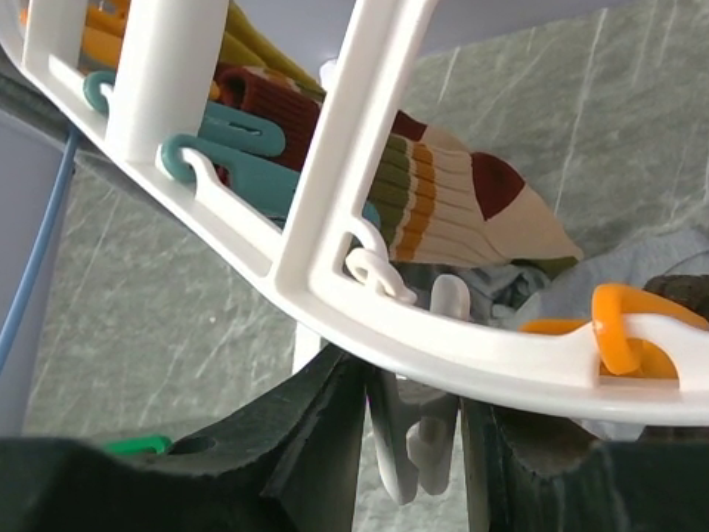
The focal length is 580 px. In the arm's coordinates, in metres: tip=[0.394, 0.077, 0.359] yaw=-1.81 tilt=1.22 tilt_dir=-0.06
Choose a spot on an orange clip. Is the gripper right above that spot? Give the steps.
Orange clip: at (627, 356)
Spot straight below the gripper: (412, 337)
Offset right in the picture ~ 0.060 m
Offset up in the picture ~ -0.015 m
Picture right, in the arm's axes = (cos(yaw), sin(yaw)) = (cos(-1.81), sin(-1.81)) = (-0.237, -0.972)
Picture up, in the arm's axes = (-sin(yaw), cos(yaw)) = (0.972, -0.237)
Move = offset right * picture right + offset up * picture up = 0.060 * (-0.237, -0.972) + (-0.015) * (0.972, -0.237) = (-0.029, -0.055) m
Goal = tip + move = (0.394, 0.077) + (-0.029, -0.055) = (0.365, 0.022) m
Distance to move = sqrt((-0.029)**2 + (-0.055)**2) = 0.062 m
Lined up (within 0.02 m)? 0.062 >= 0.02, so no
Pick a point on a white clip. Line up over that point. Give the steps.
White clip: at (414, 417)
Spot straight below the gripper: (412, 337)
Offset right in the picture ~ 0.007 m
Offset up in the picture ~ -0.020 m
Picture right, in the arm's axes = (cos(yaw), sin(yaw)) = (cos(-1.81), sin(-1.81)) = (-0.237, -0.972)
Picture up, in the arm's axes = (-sin(yaw), cos(yaw)) = (0.972, -0.237)
Move = offset right * picture right + offset up * picture up = 0.007 * (-0.237, -0.972) + (-0.020) * (0.972, -0.237) = (-0.021, -0.002) m
Goal = tip + move = (0.394, 0.077) + (-0.021, -0.002) = (0.373, 0.075) m
Distance to move = sqrt((-0.021)**2 + (-0.002)**2) = 0.021 m
Lined up before the move (within 0.02 m)? 0.021 >= 0.02, so no
